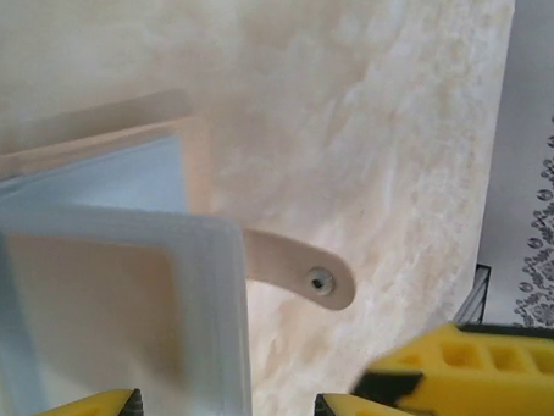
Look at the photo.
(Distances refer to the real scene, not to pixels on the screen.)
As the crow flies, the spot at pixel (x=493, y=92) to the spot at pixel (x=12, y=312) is 450 millimetres.
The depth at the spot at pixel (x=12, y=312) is 104 millimetres.
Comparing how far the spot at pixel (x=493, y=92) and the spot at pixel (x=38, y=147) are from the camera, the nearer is the spot at pixel (x=38, y=147).
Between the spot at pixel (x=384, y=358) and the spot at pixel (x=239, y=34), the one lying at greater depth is the spot at pixel (x=239, y=34).
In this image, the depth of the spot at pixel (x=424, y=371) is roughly 129 millimetres.
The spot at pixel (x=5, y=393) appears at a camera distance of 112 millimetres.
